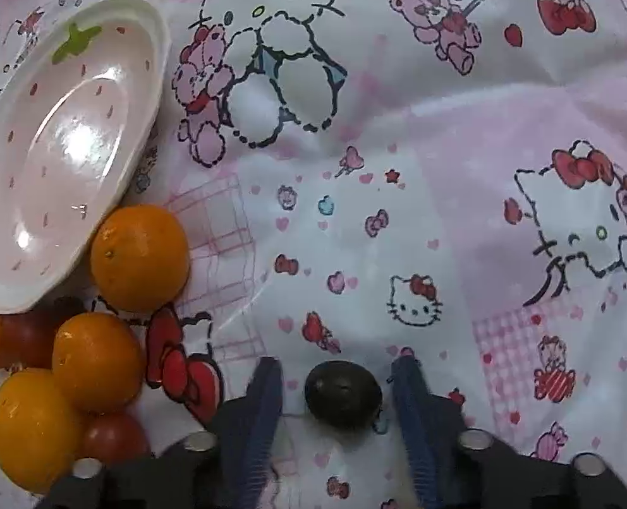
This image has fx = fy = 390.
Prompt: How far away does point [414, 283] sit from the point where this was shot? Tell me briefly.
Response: 4.7 inches.

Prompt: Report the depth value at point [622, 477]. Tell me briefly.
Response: It's about 3.1 inches away.

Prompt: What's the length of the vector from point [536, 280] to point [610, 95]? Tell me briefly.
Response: About 3.6 inches.

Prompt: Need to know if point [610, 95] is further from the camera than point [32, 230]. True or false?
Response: False

